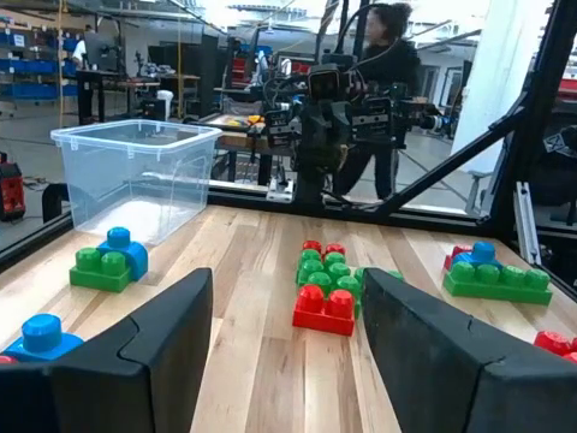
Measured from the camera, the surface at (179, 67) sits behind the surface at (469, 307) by 399.6 cm.
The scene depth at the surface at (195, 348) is 8.2 cm.
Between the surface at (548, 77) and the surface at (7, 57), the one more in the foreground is the surface at (548, 77).
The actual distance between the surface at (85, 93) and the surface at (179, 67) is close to 115.5 cm.
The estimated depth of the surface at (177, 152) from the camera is 53.0 cm.
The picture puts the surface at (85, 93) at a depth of 442.2 cm.
